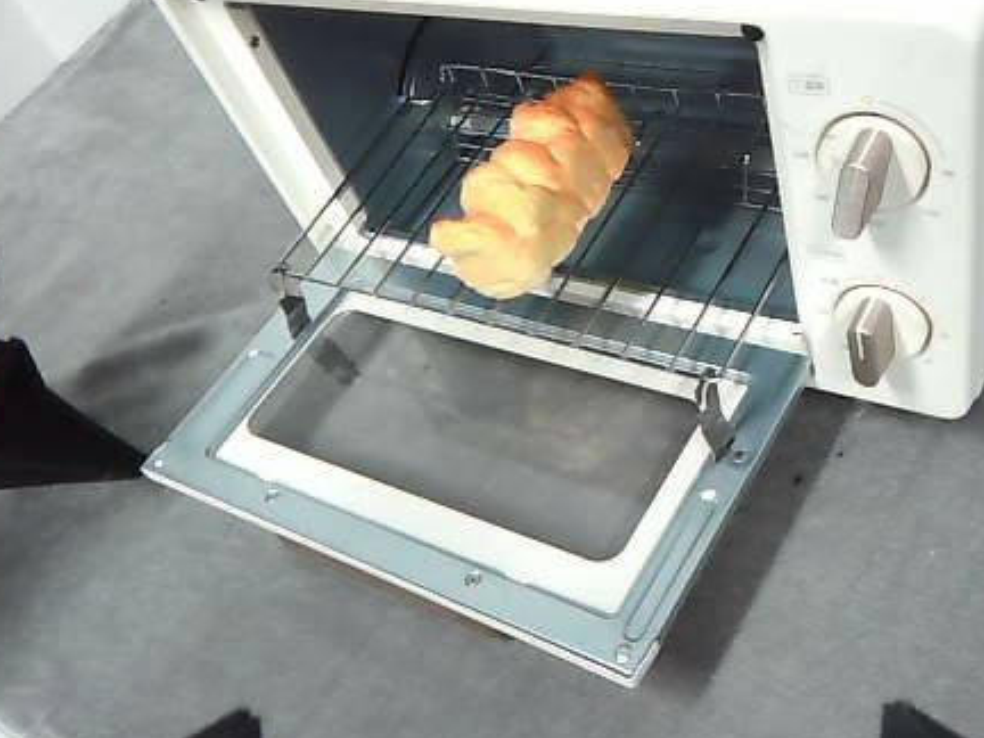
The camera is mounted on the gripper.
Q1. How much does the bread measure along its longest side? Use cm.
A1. 10.7 centimeters

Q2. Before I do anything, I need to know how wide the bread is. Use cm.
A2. 5.0 centimeters

